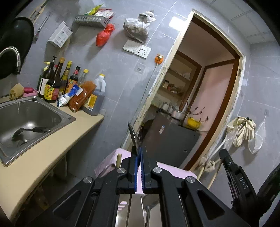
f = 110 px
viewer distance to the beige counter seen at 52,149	235 mm
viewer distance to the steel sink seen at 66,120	415 mm
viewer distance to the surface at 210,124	1116 mm
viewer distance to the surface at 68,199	43 mm
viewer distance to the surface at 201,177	856 mm
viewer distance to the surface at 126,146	785 mm
